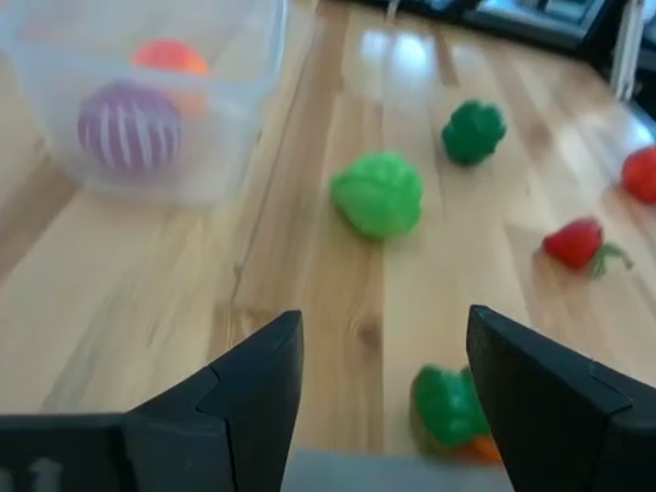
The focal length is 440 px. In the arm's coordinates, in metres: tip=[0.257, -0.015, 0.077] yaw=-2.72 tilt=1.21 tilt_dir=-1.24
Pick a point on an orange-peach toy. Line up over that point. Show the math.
Orange-peach toy: pixel (168, 58)
Going straight down, the gripper lands at: (320, 461)
Error right in the picture ≈ -0.116 m
Error up in the picture ≈ 0.227 m
Picture right, in the arm's axes = (cos(yaw), sin(yaw)) = (cos(-2.72), sin(-2.72)) = (-0.912, -0.409)
Picture up, in the arm's axes = (-sin(yaw), cos(yaw)) = (0.409, -0.912)
Move = error right · picture right + error up · picture up = -0.116 · (-0.912, -0.409) + 0.227 · (0.409, -0.912) = (0.199, -0.160) m
Target = tip + move = (0.257, -0.015) + (0.199, -0.160) = (0.456, -0.175) m
Distance to move = √(0.199² + (-0.160)²) = 0.255 m
Lined up before moving (within 0.02 m)? 0.255 ≥ 0.02, so no
